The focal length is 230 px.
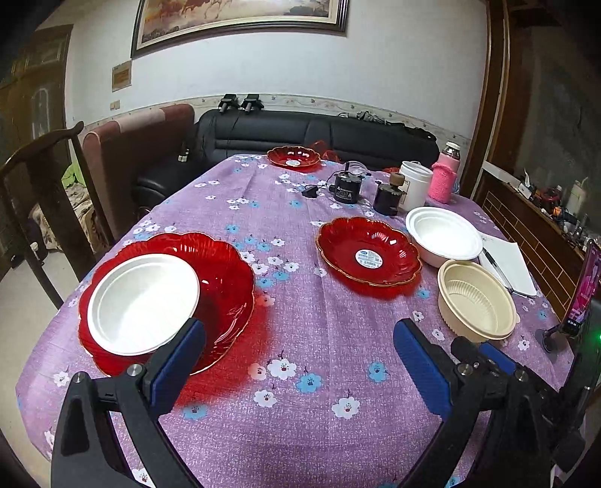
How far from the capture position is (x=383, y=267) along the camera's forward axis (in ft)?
1.089

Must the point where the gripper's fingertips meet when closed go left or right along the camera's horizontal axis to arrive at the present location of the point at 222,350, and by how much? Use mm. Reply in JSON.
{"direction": "left", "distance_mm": 62}

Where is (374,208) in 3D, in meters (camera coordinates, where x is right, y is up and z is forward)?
(0.166, 0.099, 0.488)

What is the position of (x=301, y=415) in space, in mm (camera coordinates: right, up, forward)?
(1, -141, 164)

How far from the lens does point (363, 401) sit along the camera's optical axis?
6.96 inches

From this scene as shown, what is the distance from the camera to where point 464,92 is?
45.97 inches

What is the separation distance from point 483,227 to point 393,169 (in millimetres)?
730

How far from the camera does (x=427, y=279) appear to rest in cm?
32.0

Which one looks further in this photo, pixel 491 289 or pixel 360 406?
pixel 491 289

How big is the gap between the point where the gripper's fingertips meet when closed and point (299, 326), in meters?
0.121

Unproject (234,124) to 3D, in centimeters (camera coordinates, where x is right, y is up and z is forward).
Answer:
(-44.7, 87.6, 135.9)

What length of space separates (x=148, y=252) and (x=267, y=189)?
0.321m

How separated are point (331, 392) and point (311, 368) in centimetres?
3.2

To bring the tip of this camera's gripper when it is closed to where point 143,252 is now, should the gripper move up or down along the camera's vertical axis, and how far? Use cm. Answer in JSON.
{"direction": "up", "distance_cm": 3.6}

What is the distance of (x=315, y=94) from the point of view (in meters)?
1.410

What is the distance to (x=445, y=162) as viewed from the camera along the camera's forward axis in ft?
1.728

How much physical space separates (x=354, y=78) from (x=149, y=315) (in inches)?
71.62

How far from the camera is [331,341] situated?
0.230 meters

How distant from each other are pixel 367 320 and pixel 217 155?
1.537 metres

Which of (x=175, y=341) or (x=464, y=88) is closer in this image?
(x=175, y=341)

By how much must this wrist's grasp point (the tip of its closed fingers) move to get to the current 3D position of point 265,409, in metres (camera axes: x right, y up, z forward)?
(-0.029, -0.100, 0.035)

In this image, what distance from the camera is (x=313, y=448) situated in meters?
0.139

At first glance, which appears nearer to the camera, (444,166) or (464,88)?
(444,166)

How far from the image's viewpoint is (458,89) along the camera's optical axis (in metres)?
1.171

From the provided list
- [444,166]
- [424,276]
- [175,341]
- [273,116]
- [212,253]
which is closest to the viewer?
[175,341]

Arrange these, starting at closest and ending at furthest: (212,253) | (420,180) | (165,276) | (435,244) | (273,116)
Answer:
(165,276)
(212,253)
(435,244)
(420,180)
(273,116)

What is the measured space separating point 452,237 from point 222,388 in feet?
1.434
